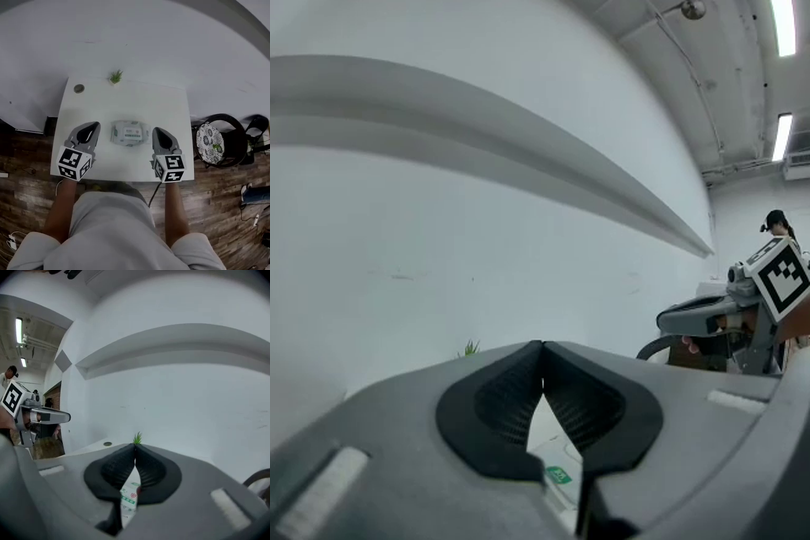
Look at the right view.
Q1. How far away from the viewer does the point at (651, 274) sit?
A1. about 45.7 inches

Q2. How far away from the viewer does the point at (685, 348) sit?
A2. about 39.0 inches

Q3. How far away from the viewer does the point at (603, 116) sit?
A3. about 23.1 inches

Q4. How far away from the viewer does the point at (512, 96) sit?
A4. about 13.8 inches

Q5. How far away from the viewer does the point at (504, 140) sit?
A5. about 20.3 inches

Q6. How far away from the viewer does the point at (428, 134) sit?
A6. about 15.3 inches

